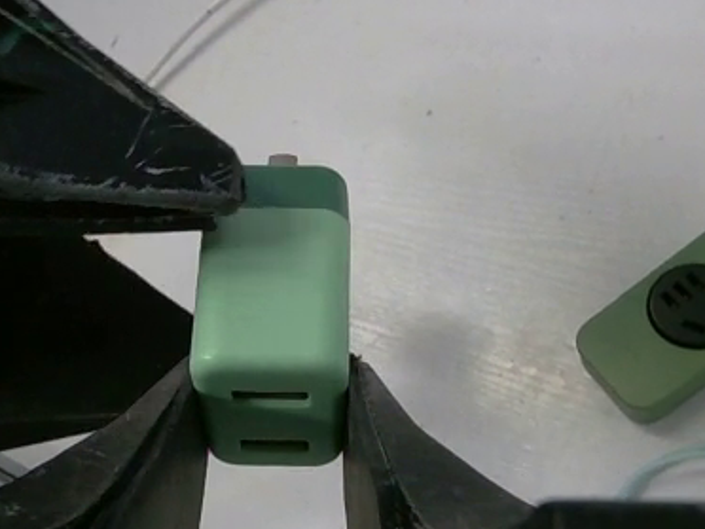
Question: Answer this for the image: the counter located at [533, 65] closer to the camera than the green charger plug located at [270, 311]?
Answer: no

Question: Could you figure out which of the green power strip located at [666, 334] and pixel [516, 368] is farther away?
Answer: pixel [516, 368]

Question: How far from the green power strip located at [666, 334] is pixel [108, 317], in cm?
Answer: 22.9 centimetres

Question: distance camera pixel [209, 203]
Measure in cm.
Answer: 11.6 centimetres

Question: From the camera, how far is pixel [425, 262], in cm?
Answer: 40.1 centimetres

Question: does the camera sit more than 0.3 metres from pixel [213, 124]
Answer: yes

